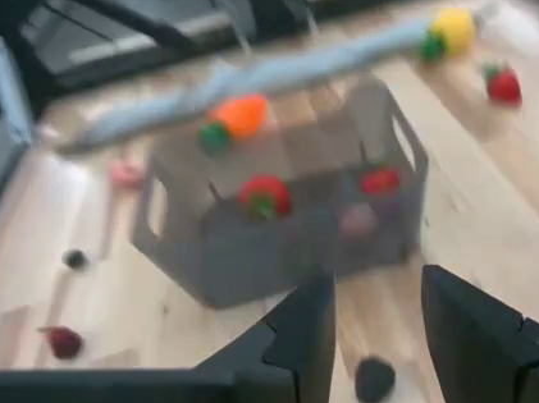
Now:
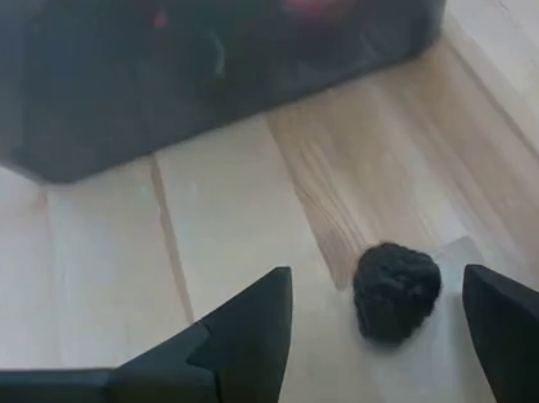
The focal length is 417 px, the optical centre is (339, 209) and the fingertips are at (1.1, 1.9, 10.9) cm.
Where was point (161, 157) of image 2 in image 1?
[268, 299]
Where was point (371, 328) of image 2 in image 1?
[363, 396]
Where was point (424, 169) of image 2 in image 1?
[399, 323]
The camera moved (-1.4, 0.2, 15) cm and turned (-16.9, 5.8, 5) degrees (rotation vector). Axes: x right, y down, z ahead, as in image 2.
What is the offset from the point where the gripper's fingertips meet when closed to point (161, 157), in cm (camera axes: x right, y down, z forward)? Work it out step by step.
Same point in image 1: (268, 299)
Lens distortion: small
Corrected for the turn = (268, 299) rotated by (16.9, -5.8, -5) degrees = (228, 183)
Shift in x = 228 - 161 = 67 px
Pixels from centre = 228 - 339 = -111 px
Depth = (focal length × move right - pixels from centre × move ahead) / shift = (417 × (-1.4) - (-111) × 15) / 67 = (-583.8 - (-1665)) / 67 = 1081.2 / 67 = 16.1 cm
Right of the camera = (x - centre x) × depth / focal length = (161 - 339) × 16.1 / 417 = -6.9 cm
Down from the camera = (y - centre y) × depth / focal length = (157 - 209) × 16.1 / 417 = -2.0 cm
From the fingertips = (right, down, depth) - fingertips = (-6.9, -2.0, 16.1) - (1.1, 1.9, 10.9) = (-8.0, -3.9, 5.2) cm
Is that point where the fingertips would close? no
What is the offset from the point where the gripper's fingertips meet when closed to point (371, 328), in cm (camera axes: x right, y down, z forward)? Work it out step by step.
Same point in image 1: (363, 396)
Lens distortion: small
Corrected for the turn = (363, 396) rotated by (16.9, -5.8, -5) degrees = (330, 261)
Shift in y = 261 - 328 = -67 px
Pixels from centre = 261 - 209 = 52 px
Depth = (focal length × move down - pixels from centre × move ahead) / shift = (417 × 0.2 - 52 × 15) / (-67) = (83.4 - 780) / (-67) = -696.6 / (-67) = 10.4 cm
Right of the camera = (x - centre x) × depth / focal length = (371 - 339) × 10.4 / 417 = 0.8 cm
Down from the camera = (y - centre y) × depth / focal length = (328 - 209) × 10.4 / 417 = 3.0 cm
From the fingertips = (right, down, depth) - fingertips = (0.8, 3.0, 10.4) - (1.1, 1.9, 10.9) = (-0.3, 1.1, -0.5) cm
Is that point where the fingertips would close? yes
